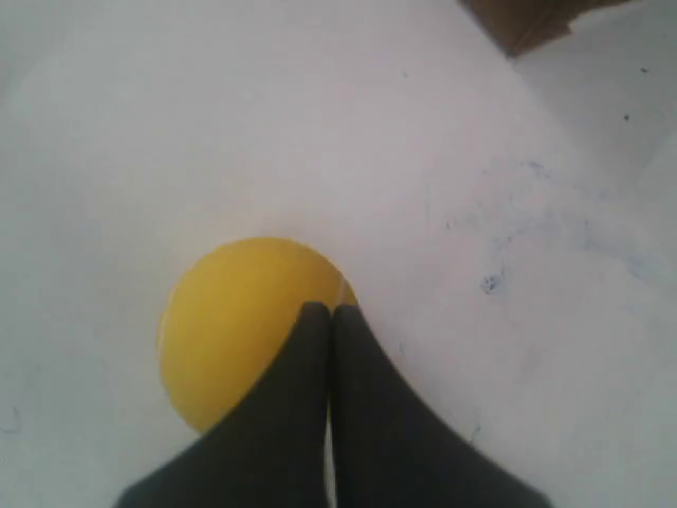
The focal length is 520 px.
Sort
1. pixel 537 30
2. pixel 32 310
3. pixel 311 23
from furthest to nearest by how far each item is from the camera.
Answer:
pixel 537 30
pixel 311 23
pixel 32 310

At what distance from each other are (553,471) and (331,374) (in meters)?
0.16

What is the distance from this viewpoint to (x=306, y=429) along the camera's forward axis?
0.08 m

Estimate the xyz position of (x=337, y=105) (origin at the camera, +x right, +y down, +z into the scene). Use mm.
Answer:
(0, -44, 180)

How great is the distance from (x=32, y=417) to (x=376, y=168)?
0.13 meters

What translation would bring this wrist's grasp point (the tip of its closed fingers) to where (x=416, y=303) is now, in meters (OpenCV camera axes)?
(0.029, -0.006, 0.070)

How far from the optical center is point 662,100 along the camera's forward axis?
22.4 centimetres

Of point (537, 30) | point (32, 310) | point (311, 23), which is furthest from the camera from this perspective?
point (537, 30)

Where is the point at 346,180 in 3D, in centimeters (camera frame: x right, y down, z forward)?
(0.3, -1.8, 18.1)

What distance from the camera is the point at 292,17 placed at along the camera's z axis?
17.4 cm

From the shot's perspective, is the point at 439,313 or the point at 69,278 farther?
the point at 439,313

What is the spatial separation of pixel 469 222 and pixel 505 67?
6.1 cm

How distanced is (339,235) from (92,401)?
9.2 centimetres

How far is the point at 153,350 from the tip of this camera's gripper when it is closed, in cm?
7.1

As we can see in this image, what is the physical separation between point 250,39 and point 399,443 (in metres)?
0.14

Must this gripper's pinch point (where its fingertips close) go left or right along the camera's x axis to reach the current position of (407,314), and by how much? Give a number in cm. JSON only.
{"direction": "right", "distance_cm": 2.6}

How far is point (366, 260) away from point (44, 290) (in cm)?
10.0

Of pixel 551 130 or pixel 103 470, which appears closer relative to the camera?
pixel 103 470

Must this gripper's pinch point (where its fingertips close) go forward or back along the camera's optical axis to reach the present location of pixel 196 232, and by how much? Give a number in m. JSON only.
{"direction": "forward", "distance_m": 0.046}

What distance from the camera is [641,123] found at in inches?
8.68

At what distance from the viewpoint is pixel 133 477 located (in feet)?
0.53

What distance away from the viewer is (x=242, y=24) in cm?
16.9

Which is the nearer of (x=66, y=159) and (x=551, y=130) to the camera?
(x=66, y=159)

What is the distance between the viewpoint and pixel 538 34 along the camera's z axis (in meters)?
0.20

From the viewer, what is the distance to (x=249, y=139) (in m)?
0.17

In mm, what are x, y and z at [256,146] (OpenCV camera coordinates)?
(-27, -28, 171)

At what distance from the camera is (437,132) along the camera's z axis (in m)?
0.19
